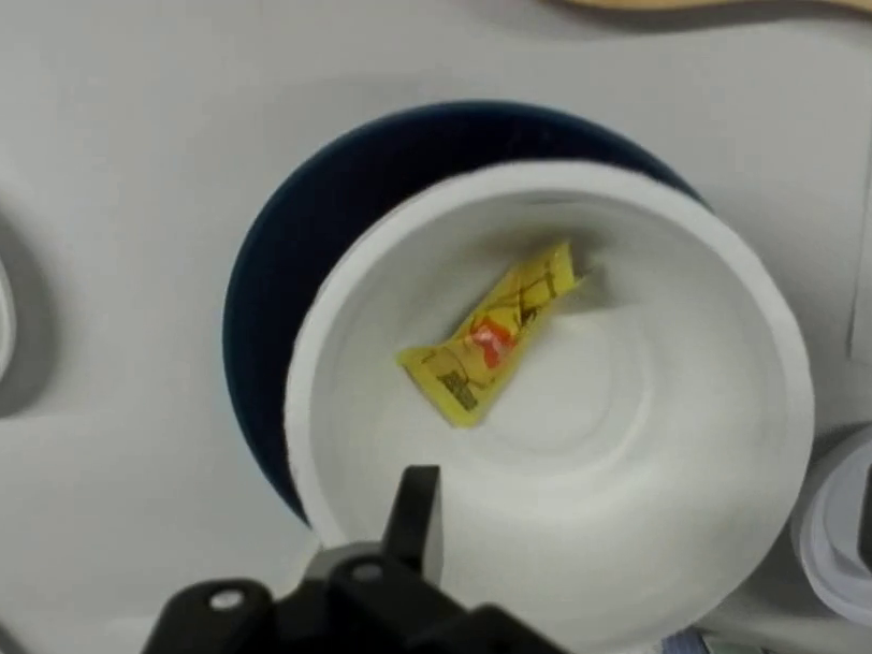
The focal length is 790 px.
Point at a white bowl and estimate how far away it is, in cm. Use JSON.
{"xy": [625, 474], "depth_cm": 28.8}
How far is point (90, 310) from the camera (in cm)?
33.3
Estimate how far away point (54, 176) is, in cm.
30.9
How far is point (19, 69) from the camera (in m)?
0.293
